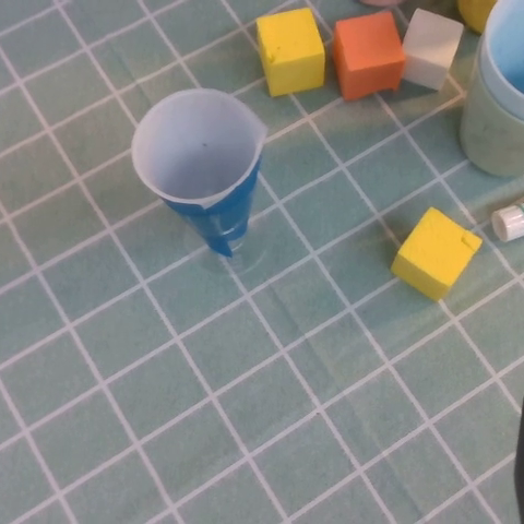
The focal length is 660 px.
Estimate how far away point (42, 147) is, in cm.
41.8
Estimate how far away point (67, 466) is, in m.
0.365
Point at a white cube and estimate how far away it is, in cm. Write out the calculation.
Pixel: (430, 46)
Edge pixels: (403, 41), (453, 59)
Span in the image = sqrt((453 - 403)^2 + (59 - 41)^2) = 53 px
Actual span: about 3.3 cm
Distance from the camera = focal length * actual span / span in the image = 660 * 3.3 / 53 = 41.1 cm
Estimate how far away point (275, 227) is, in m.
0.408
